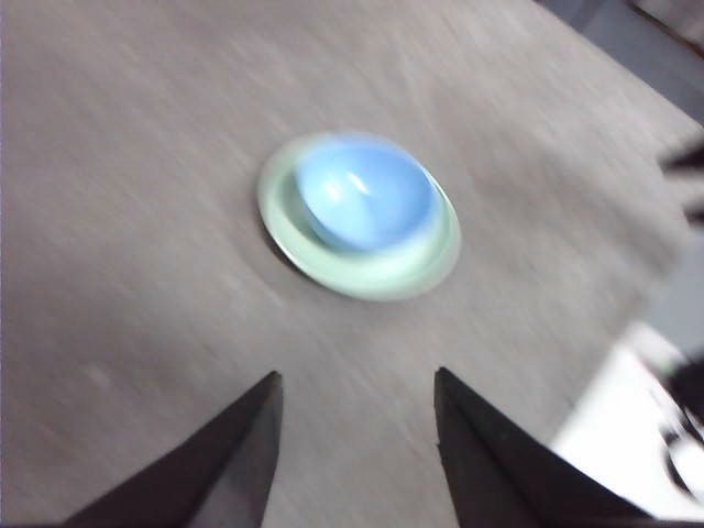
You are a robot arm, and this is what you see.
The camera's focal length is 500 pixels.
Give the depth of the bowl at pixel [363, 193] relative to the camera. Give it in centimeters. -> Somewhere near 53.0 centimeters.
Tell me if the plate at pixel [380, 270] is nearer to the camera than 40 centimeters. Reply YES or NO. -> NO
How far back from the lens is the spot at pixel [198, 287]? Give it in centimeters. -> 42.9 centimeters, roughly.
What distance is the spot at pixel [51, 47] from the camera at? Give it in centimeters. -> Close to 52.9 centimeters.
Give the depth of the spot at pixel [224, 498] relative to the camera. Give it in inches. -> It's roughly 3.3 inches from the lens.
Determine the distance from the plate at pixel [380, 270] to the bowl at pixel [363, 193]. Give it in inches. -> Straight line: 3.6 inches.
